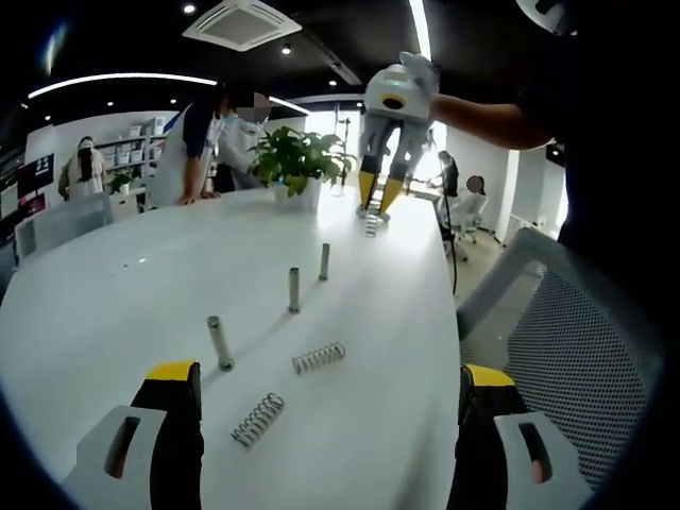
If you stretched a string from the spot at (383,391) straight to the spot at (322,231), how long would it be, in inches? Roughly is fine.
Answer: 19in.
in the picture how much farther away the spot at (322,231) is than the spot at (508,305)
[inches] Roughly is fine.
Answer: 15in.
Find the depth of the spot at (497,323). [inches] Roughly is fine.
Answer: 9in.
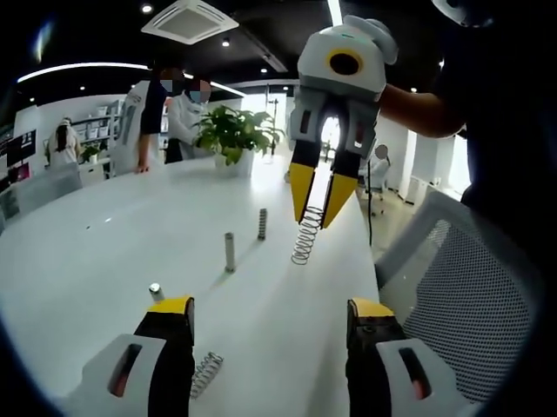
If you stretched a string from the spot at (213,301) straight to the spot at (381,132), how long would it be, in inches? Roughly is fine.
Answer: 202in.
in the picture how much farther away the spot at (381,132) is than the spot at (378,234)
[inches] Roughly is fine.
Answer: 66in.
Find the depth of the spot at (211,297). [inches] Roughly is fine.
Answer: 8in.
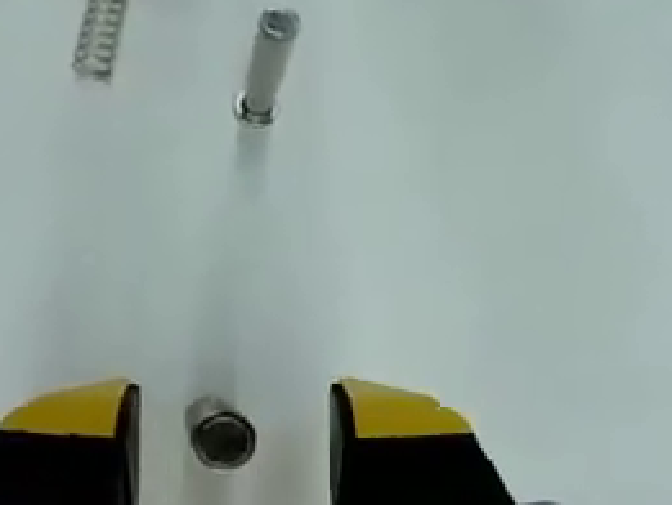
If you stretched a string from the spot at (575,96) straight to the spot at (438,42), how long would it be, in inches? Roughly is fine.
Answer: 3in.
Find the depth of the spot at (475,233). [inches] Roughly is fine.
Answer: 9in.
